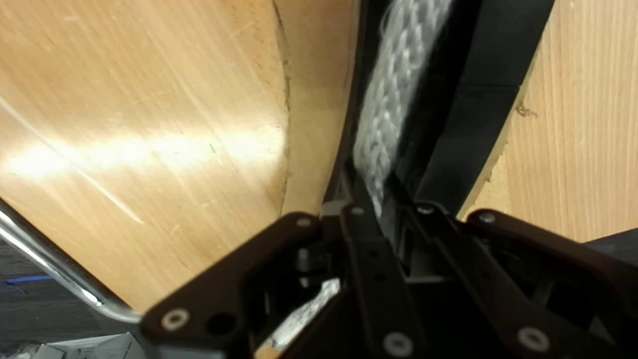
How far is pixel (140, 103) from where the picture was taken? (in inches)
I'd estimate 8.5 inches.
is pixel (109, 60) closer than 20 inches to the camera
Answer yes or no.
yes
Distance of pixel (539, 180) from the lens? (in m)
It's roughly 0.263 metres from the lens.
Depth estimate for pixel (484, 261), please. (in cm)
Pixel (484, 261) sits about 9.4 centimetres away.
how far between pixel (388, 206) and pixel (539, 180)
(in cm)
Estimated: 16.4 centimetres.
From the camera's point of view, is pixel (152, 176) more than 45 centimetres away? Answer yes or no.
no
